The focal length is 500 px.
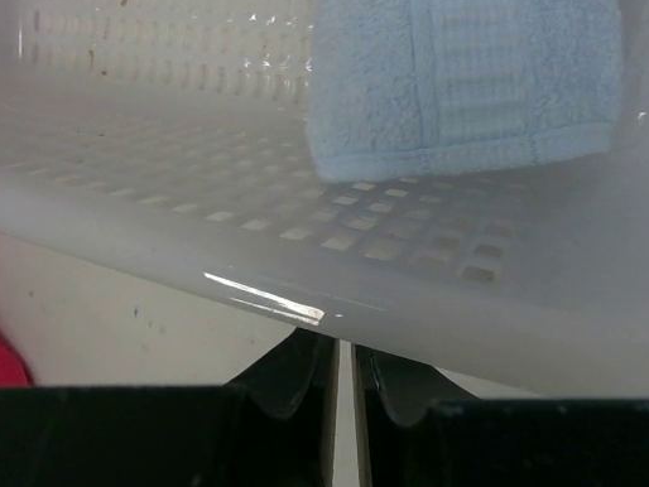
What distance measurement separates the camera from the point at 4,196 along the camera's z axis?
130 millimetres

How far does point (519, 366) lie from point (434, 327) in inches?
0.63

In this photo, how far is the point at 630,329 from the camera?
0.082 metres

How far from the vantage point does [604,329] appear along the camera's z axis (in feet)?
0.272

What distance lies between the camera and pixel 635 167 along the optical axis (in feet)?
0.498

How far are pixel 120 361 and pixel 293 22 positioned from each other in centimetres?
19.3

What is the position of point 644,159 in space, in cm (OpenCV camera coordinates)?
(10.2, -2.7, 15.3)

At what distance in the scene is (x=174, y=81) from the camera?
229mm

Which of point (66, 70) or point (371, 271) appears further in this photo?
point (66, 70)

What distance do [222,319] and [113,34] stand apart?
0.146 m

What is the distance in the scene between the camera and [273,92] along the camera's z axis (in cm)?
20.9

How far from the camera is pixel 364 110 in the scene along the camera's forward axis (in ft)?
0.388

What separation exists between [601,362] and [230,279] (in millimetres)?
71

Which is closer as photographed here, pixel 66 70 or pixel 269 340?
pixel 269 340

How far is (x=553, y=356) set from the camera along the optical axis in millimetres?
84

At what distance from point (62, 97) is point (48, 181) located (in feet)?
0.384

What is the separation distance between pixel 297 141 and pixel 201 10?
0.267 feet

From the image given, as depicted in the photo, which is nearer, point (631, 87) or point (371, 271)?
point (371, 271)

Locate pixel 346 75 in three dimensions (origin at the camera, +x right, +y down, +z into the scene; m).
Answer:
(0.005, -0.041, 0.121)

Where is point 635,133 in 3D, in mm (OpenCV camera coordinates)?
(103, -36, 158)

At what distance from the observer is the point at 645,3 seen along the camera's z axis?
0.153 metres

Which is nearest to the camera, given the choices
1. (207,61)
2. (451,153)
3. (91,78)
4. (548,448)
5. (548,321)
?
(548,448)

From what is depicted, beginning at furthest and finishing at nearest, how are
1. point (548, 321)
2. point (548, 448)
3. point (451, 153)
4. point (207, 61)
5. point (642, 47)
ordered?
point (207, 61) → point (642, 47) → point (451, 153) → point (548, 321) → point (548, 448)
